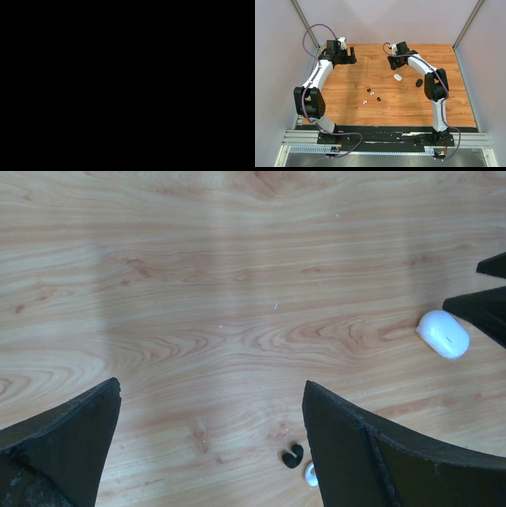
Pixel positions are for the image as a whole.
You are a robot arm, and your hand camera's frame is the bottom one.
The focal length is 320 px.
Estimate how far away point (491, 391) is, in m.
0.415
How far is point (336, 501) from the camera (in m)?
0.109
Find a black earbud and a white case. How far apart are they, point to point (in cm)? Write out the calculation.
Black earbud: pixel (294, 455), depth ≈ 35.2 cm
White case: pixel (443, 333), depth ≈ 36.4 cm
Offset in the image plane ≈ 22.3 cm
Depth offset = 36.4 − 35.2 = 1.2 cm
Total distance = √(offset in the image plane² + depth offset²) = √(22.3² + 1.2²) = 22.3 cm
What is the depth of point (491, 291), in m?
0.273
